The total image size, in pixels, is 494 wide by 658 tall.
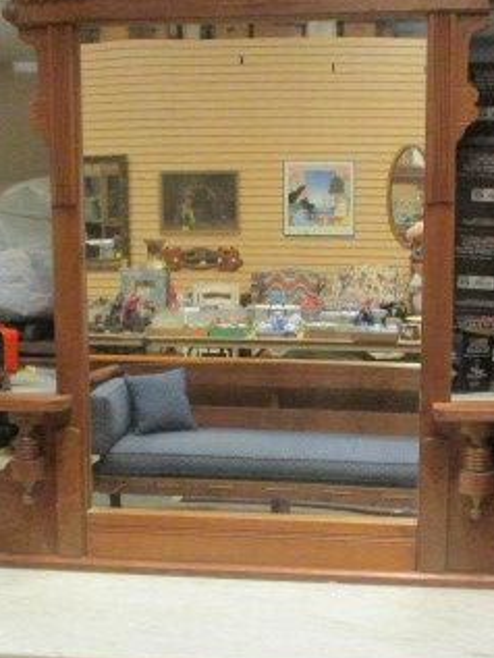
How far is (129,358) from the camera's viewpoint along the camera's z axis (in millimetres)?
1840

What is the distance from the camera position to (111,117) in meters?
1.83

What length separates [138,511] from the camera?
184 cm

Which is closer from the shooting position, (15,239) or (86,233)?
(86,233)

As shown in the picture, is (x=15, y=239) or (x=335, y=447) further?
(x=15, y=239)

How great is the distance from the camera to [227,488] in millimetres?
1827

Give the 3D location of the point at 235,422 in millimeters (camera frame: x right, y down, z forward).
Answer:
(-21, 168, 1829)

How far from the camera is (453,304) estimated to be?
1.81 m

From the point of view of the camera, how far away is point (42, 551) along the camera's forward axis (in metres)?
1.85

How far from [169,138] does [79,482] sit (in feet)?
2.06

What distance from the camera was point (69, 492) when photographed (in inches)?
72.3

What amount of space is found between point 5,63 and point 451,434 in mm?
1331

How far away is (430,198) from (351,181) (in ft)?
0.45

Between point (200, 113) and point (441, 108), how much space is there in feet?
1.35

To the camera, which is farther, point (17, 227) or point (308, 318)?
point (17, 227)

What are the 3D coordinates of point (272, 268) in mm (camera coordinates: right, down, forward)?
(45, -102, 1793)

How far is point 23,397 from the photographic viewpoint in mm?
1771

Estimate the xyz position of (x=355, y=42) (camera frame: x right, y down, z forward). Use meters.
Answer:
(0.18, -0.47, 1.76)

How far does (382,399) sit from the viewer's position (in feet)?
5.80

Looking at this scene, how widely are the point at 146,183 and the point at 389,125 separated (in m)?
0.43

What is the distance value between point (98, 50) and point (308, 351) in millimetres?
629
